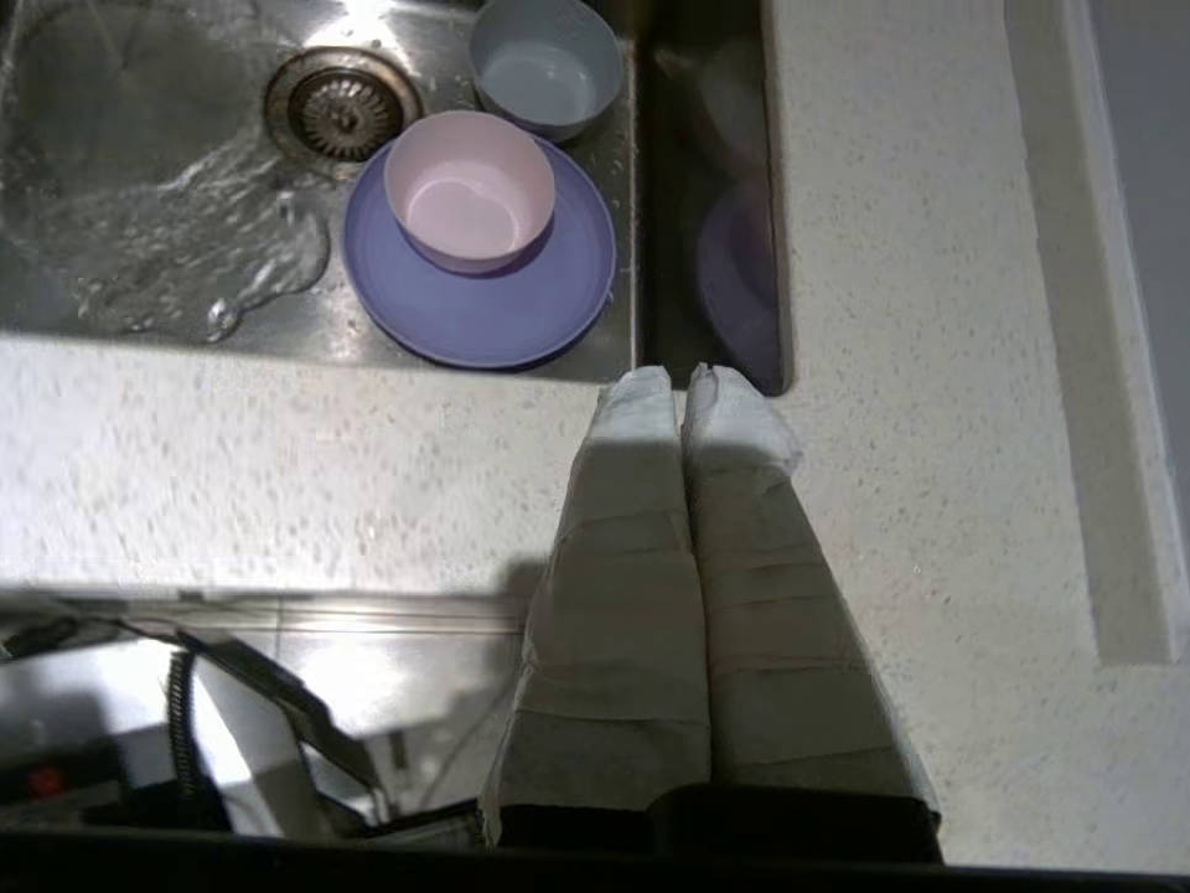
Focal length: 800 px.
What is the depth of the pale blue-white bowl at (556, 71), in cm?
64.0
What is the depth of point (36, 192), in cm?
55.4
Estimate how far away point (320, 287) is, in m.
0.583
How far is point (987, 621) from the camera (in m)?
0.375
